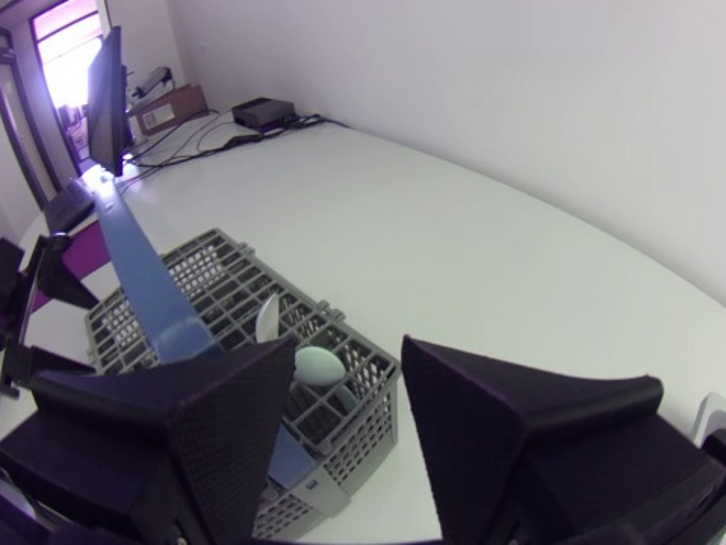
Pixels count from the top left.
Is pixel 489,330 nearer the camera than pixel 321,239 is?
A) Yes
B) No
A) Yes
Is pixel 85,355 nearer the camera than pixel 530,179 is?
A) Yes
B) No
A) Yes
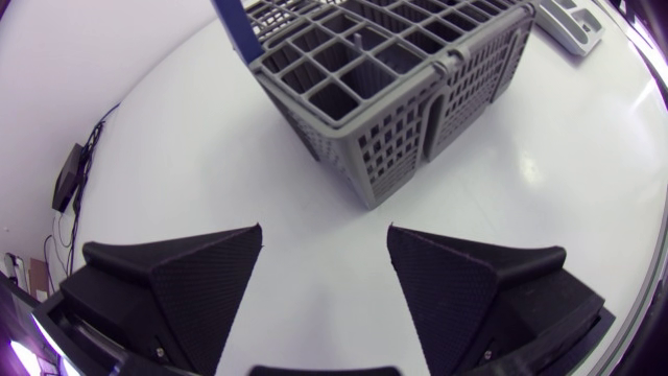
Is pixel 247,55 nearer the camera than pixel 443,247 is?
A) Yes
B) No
B) No
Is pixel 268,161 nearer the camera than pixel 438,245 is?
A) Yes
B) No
B) No
